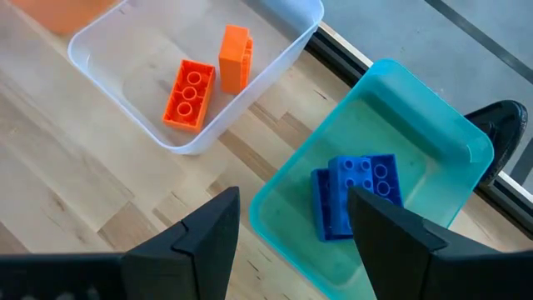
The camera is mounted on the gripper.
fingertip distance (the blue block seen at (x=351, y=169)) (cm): 12.6
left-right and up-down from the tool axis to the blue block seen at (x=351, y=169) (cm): right by 5.4 / down by 3.7
